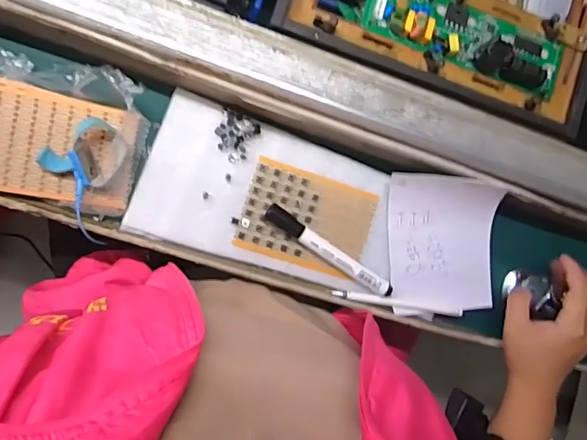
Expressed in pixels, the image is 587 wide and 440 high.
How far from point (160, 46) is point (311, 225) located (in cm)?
20.2

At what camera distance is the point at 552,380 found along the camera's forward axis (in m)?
0.422

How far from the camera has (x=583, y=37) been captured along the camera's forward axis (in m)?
0.437

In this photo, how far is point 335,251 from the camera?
0.429 meters

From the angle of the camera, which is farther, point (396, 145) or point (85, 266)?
point (85, 266)

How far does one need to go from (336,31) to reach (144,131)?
193 mm

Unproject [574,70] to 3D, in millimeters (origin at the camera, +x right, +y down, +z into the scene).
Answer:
(268, -143, 440)

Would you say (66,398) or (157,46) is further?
(157,46)

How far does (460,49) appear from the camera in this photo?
1.379 feet

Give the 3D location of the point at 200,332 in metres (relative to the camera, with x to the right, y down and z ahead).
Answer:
(-0.061, 0.073, 0.305)

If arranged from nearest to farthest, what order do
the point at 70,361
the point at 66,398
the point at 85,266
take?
the point at 66,398
the point at 70,361
the point at 85,266

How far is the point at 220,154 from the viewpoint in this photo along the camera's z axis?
0.426m

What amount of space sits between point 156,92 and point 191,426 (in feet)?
0.949

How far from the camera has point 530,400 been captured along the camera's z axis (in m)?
0.427

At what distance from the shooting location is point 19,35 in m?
0.399

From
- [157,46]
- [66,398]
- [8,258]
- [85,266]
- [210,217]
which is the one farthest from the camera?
[8,258]

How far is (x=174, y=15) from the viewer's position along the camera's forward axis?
0.370 m

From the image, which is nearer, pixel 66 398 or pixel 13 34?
pixel 66 398

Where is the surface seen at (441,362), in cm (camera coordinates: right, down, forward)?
(23.7, 22.8, 73.8)

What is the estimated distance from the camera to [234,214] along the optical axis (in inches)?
16.98

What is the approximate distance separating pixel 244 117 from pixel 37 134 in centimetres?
17.8

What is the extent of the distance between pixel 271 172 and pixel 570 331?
30.3 centimetres

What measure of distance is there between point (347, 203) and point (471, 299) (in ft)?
0.537
